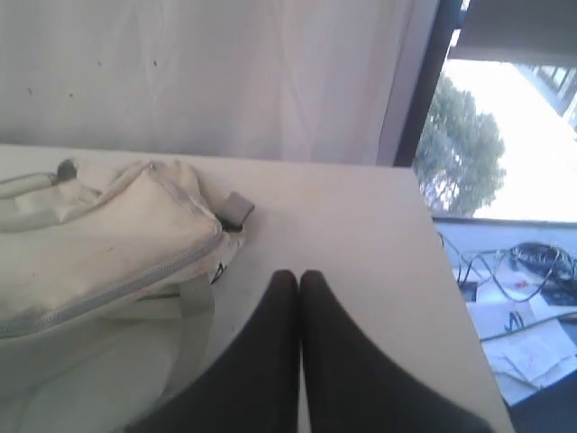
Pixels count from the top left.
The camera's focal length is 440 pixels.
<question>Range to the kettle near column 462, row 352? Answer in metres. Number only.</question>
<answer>no kettle in view</answer>
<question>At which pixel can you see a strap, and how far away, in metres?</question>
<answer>column 194, row 312, 0.587 metres</answer>
